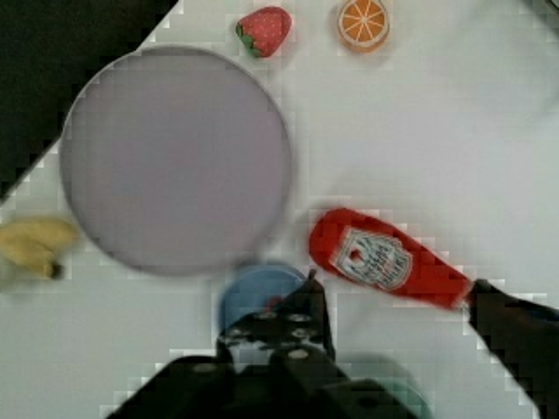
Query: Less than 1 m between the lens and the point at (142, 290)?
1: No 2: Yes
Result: 2
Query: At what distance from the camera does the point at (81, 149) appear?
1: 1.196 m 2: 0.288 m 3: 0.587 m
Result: 3
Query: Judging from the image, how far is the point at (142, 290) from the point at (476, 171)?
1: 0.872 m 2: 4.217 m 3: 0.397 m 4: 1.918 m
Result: 3
